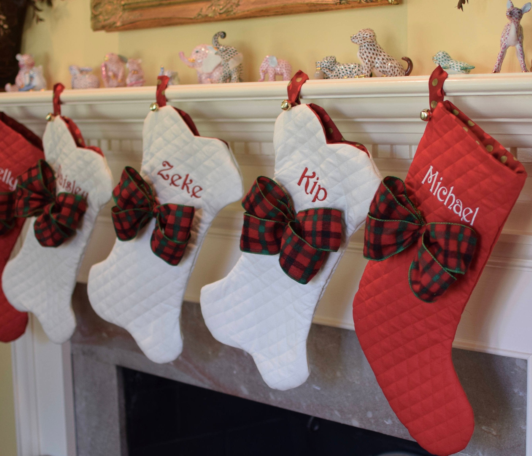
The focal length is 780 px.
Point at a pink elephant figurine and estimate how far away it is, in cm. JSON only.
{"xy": [204, 63], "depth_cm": 138.8}
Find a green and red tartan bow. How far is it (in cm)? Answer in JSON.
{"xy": [429, 236], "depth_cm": 113.7}
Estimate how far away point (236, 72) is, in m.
1.38
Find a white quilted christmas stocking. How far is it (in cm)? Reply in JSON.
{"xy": [300, 239], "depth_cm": 121.2}
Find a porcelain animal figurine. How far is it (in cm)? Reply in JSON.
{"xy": [377, 56], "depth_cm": 123.1}
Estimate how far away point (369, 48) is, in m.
1.23
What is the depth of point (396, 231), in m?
1.14
